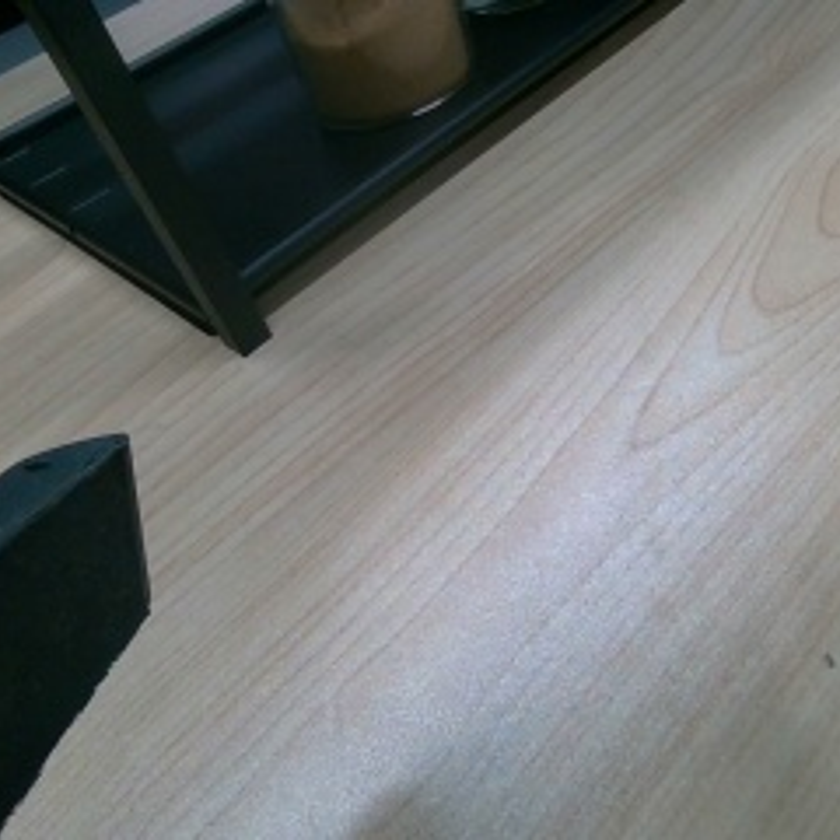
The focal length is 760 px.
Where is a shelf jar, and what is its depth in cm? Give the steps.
Position in the image: (372, 54)
Edges: (299, 63), (467, 63)
Apparent size = 467 - 299 = 168 px
True size ≈ 5.2 cm
Depth = focal length · true size / apparent size = 760 · 5.2 / 168 = 23.5 cm
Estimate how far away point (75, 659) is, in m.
0.08
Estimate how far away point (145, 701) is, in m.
0.13
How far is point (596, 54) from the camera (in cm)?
25.5
